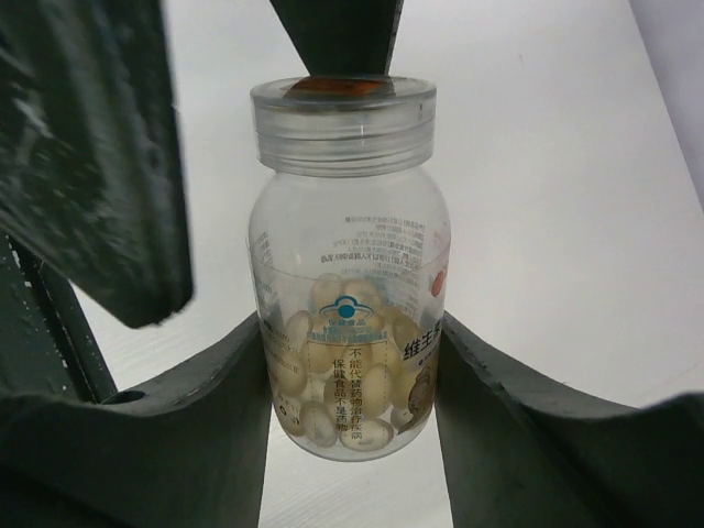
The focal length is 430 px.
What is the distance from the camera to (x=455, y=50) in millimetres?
473

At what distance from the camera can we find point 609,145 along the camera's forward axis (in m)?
0.514

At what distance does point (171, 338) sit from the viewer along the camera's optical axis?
15.72 inches

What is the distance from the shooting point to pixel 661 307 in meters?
0.523

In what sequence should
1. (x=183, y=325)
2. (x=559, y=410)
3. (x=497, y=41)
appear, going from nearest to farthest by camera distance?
(x=559, y=410)
(x=183, y=325)
(x=497, y=41)

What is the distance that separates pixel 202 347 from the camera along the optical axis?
40.6 centimetres

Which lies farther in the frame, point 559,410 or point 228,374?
point 228,374

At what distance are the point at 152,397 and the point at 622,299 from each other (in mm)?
563

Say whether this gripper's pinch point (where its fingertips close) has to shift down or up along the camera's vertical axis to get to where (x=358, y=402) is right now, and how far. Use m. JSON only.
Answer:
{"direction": "down", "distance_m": 0.017}

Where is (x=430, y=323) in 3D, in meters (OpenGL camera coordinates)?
(0.019, -0.015, -0.109)

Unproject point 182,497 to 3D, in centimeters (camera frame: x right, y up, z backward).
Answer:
(-2.9, -3.8, -7.1)

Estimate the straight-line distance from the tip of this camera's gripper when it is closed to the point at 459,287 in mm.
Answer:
334

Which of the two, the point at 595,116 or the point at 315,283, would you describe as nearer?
the point at 315,283

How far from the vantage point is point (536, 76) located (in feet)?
1.623

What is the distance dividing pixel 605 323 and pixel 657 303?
8.0cm

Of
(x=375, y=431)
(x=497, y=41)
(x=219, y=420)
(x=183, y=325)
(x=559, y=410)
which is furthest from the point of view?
(x=497, y=41)

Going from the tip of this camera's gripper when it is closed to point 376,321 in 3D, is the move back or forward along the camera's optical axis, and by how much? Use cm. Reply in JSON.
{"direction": "back", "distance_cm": 5.3}

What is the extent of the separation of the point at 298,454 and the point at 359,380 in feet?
1.175

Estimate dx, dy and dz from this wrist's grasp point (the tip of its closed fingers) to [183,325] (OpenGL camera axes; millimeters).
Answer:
(-162, -38, -252)

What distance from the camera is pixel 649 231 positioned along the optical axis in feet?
1.715

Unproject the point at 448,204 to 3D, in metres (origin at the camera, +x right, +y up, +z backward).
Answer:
(0.098, 0.068, -0.465)

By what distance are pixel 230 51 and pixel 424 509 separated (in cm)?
50.6

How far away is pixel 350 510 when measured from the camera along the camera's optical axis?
1.412 feet

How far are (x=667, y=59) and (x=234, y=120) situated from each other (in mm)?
517

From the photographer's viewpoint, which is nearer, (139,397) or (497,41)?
(139,397)

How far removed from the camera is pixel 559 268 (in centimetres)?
49.3

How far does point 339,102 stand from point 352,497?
441mm
